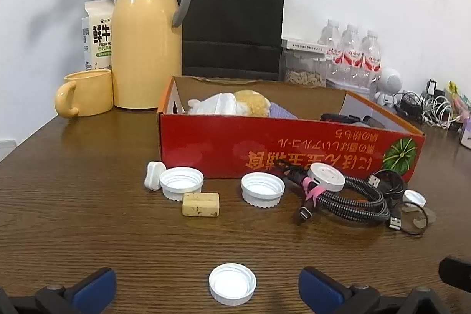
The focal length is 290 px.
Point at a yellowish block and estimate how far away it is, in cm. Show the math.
Location: (201, 204)
Endpoints: (182, 204), (219, 205)
Size in pixels = sqrt((219 - 182)**2 + (205 - 204)**2) = 37 px
Actual size ~ 3.2 cm
Distance from the camera = focal length * actual size / size in pixels = 290 * 3.2 / 37 = 25.1 cm
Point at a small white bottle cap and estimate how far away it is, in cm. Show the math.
Location: (232, 283)
Endpoints: (208, 284), (256, 284)
Size in pixels = 256 - 208 = 48 px
Actual size ~ 3.1 cm
Distance from the camera = focal length * actual size / size in pixels = 290 * 3.1 / 48 = 18.7 cm
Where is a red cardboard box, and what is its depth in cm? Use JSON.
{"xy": [286, 149], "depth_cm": 28.2}
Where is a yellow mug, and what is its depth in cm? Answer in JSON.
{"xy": [86, 94], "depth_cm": 46.4}
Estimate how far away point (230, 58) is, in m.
0.594
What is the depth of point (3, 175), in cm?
30.1
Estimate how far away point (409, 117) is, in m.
0.663
